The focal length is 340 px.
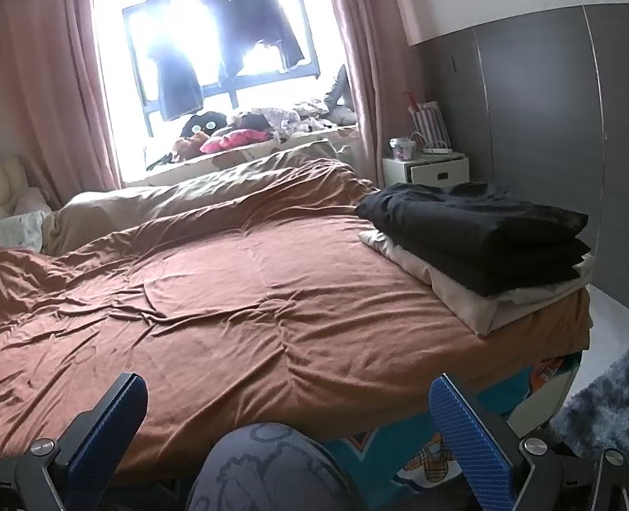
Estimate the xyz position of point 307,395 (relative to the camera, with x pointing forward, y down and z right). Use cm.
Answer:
(34.3, 14.5, -0.6)

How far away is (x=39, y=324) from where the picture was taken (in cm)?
56.0

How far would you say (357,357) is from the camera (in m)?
0.38

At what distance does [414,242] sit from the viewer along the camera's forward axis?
19.56 inches

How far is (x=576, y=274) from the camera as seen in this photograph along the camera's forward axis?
41.9 centimetres

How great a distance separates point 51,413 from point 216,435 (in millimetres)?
238

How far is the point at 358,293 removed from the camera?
506mm

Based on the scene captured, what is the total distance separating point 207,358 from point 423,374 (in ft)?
0.87

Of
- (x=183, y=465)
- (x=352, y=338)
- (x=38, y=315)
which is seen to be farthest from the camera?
(x=38, y=315)

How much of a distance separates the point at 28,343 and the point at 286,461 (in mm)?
578

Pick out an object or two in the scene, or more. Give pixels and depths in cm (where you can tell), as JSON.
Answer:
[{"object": "black garment", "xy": [472, 232], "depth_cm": 38.7}, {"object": "white nightstand", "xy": [428, 172]}]

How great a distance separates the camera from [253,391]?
13.81 inches

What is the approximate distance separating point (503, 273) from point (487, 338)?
82 millimetres

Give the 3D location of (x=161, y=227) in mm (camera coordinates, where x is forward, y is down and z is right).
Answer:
(886, -79, -414)

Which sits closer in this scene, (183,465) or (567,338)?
(183,465)

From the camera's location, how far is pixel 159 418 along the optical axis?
1.059ft

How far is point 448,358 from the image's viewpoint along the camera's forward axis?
0.37 meters

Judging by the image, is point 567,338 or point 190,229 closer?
point 567,338
